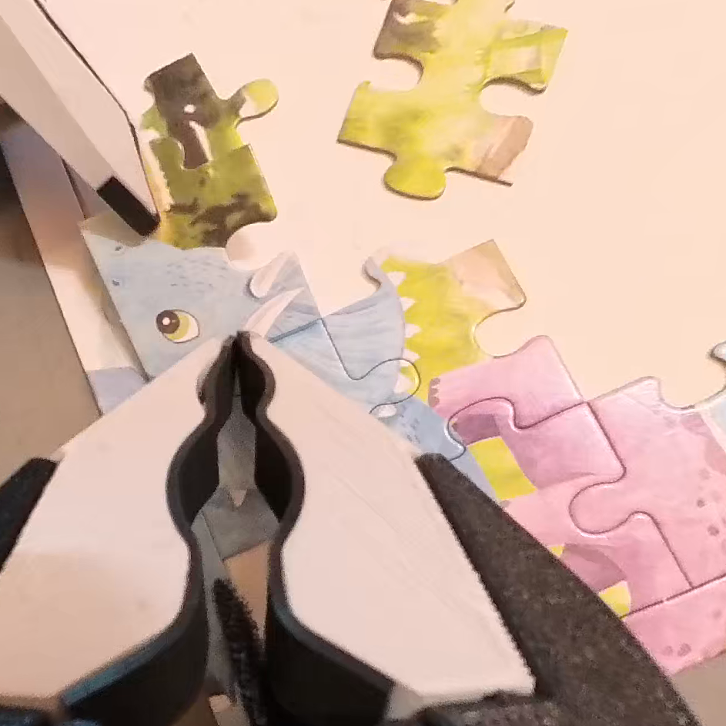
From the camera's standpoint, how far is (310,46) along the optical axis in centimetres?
18.0

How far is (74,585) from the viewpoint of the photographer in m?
0.068

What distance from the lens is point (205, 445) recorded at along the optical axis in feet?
0.318

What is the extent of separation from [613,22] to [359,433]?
14.3cm

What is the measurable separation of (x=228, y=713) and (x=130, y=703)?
88 mm

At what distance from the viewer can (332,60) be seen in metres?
0.179

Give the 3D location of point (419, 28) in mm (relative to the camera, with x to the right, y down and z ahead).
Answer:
(11, -90, 182)

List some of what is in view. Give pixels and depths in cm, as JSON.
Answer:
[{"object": "pink dinosaur", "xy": [627, 448], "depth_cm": 15.7}]

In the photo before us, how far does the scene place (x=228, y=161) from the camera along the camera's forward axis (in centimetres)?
17.1

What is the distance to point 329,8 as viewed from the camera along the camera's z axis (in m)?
0.183

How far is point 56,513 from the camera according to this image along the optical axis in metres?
0.077

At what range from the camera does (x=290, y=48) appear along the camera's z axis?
0.180 metres

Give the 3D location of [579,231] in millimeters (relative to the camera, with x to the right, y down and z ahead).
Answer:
(49, -31, 170)
